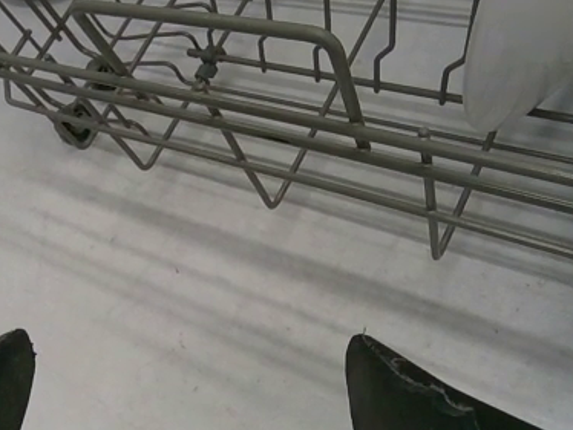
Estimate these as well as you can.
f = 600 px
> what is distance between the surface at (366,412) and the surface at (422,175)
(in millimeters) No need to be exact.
150 mm.
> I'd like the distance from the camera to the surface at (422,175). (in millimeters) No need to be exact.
264 mm.
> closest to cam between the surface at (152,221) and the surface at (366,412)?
The surface at (366,412).
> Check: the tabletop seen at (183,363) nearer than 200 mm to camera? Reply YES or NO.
NO.
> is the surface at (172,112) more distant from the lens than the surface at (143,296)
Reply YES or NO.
NO.
